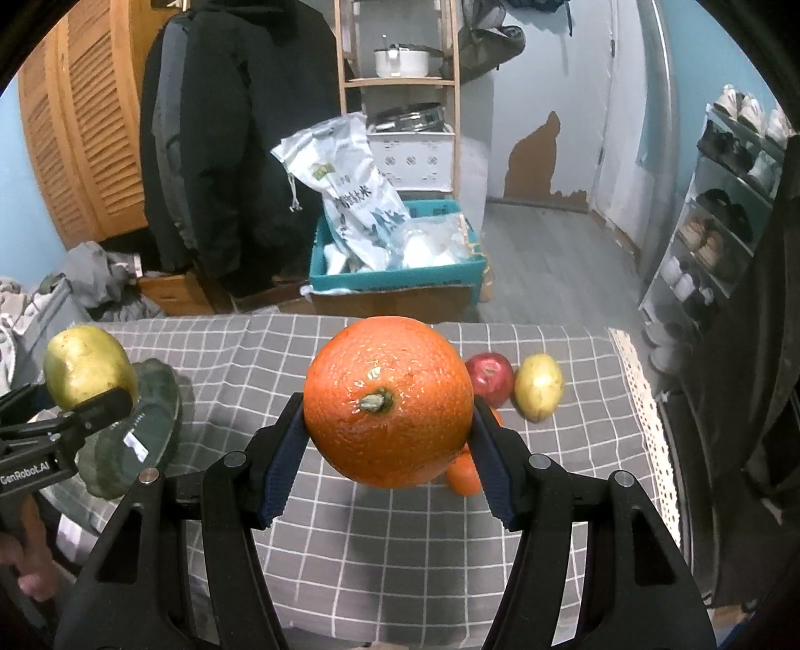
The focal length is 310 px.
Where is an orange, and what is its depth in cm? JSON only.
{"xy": [387, 393], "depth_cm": 7.7}
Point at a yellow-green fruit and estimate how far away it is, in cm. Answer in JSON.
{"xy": [540, 380], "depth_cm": 31.6}
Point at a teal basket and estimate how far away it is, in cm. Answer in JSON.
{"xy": [468, 274], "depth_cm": 58.7}
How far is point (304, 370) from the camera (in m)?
0.406
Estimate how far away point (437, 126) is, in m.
0.735
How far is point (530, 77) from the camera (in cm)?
102.2
